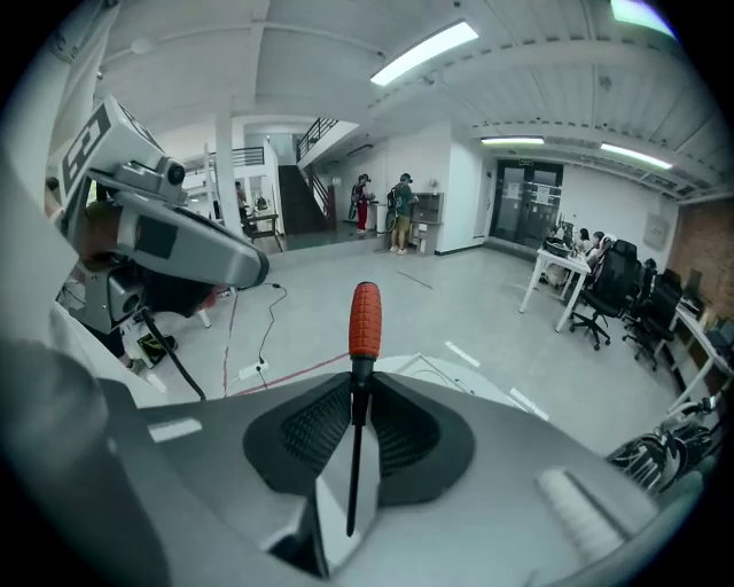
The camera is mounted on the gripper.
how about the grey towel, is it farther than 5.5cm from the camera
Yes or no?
not in view
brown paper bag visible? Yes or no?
no
The spot at <328, 369> or the spot at <293, 216>, farther from camera?
spot at <293, 216>
Compare the screwdriver with the spot at <424, 178>: which one is closer to the camera?
screwdriver
